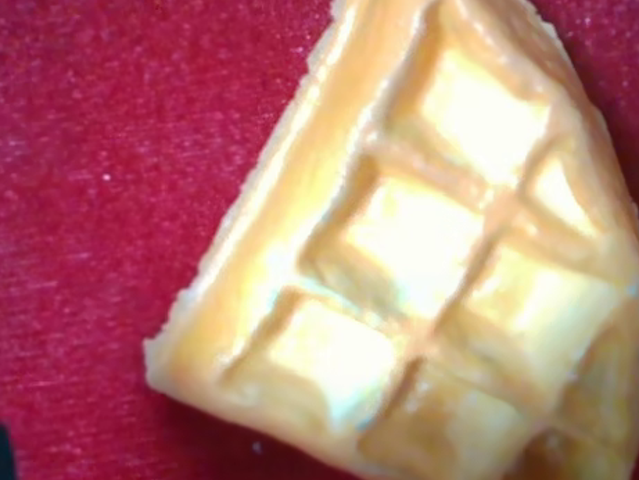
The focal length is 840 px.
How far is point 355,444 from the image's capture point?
0.13m

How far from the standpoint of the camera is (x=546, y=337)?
12.3cm

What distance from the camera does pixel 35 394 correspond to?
16.0 centimetres

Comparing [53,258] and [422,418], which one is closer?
[422,418]

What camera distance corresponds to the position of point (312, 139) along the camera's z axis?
0.395 ft

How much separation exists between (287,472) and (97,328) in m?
0.05

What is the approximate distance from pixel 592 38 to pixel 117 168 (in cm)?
8.5

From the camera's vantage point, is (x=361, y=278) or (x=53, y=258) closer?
(x=361, y=278)

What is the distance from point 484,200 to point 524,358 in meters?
0.03

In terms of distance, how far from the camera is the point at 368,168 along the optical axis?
0.379 feet

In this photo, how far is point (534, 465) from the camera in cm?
12.6

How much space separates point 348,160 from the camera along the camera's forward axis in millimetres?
114

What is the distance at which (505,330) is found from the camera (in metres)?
0.12

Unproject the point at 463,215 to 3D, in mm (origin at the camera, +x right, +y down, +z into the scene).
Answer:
(20, -3, 118)

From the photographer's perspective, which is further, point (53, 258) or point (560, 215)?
point (53, 258)

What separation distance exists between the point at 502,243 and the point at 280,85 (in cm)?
5.0

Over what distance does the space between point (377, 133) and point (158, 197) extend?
0.172ft

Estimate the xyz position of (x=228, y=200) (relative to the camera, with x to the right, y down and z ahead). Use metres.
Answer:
(-0.016, -0.007, 0.151)

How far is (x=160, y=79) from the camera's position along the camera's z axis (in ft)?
0.47

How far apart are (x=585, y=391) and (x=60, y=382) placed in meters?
0.10

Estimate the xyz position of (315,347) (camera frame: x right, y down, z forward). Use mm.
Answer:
(-1, 16, 124)
